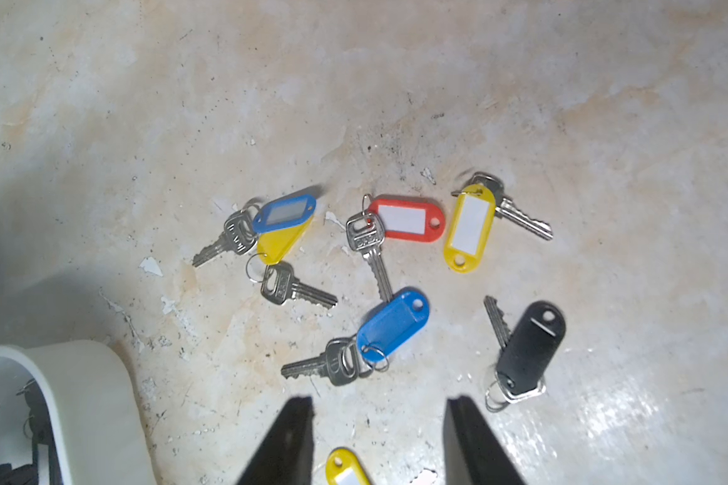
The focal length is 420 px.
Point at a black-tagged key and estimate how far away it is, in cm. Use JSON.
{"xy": [537, 335], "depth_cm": 23.2}
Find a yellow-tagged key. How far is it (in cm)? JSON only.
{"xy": [474, 201], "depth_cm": 24.4}
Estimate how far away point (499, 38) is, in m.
0.253
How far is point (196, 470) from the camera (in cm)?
28.3
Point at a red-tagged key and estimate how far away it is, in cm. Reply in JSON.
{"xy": [412, 217], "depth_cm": 25.5}
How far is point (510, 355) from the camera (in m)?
0.234
